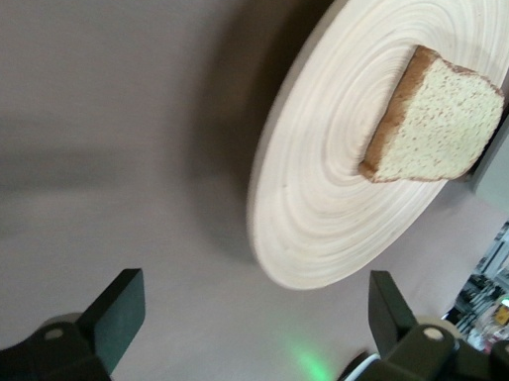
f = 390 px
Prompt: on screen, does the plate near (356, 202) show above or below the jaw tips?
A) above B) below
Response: A) above

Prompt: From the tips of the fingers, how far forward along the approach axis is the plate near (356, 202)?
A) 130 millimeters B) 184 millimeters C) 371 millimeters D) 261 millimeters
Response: B) 184 millimeters

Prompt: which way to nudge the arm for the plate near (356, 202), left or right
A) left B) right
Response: B) right

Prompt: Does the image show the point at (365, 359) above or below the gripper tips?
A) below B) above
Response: A) below

